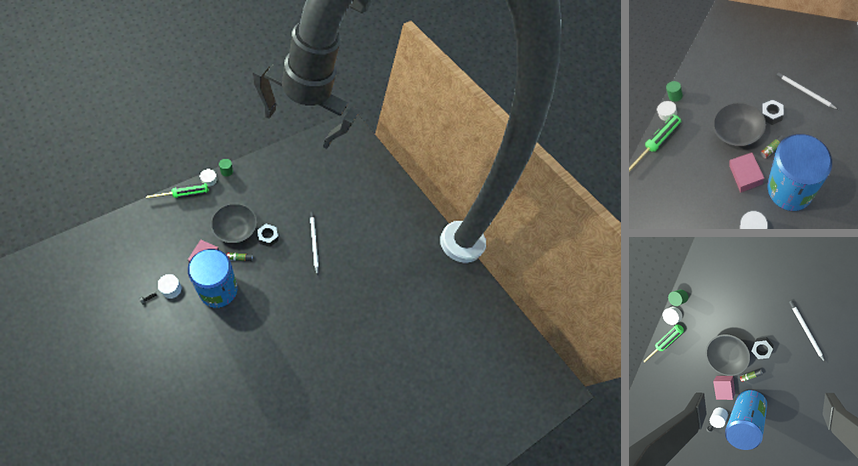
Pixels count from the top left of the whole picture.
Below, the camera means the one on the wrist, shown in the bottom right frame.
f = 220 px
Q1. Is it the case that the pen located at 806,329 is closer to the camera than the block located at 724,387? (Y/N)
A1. Y.

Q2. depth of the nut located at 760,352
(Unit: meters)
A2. 0.46 meters.

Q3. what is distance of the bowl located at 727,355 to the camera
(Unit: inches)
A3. Around 19 inches.

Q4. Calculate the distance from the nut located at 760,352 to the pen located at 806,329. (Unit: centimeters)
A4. 11 centimeters

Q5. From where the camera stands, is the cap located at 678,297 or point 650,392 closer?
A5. I'd say the cap located at 678,297.

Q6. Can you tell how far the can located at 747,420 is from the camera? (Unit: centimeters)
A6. Its depth is about 41 centimeters.

